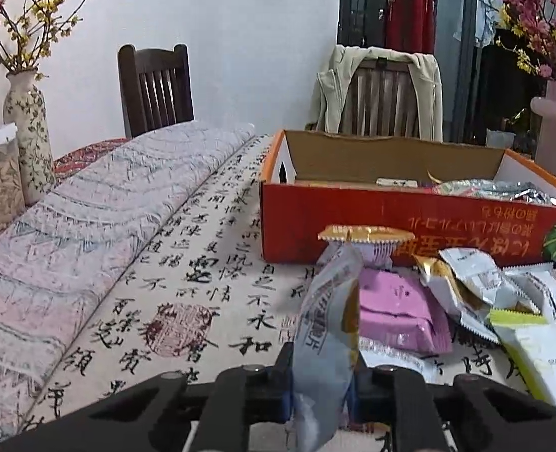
(1) the surface at <125, 367> vs the surface at <412, 403>, which is further away
Use a full sentence.
Solution: From the camera's viewpoint, the farther of the surface at <125, 367> and the surface at <412, 403> is the surface at <125, 367>.
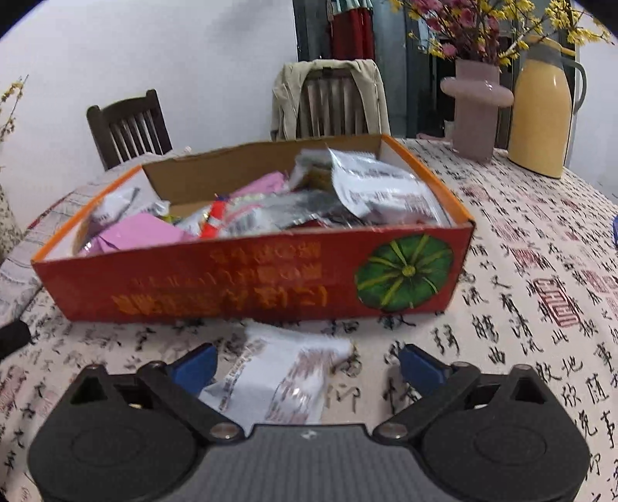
(2) the surface at <177, 105> vs the surface at <254, 289>, which is further away
Use a full sentence.
Solution: From the camera's viewpoint, the farther of the surface at <177, 105> and the surface at <254, 289> is the surface at <177, 105>.
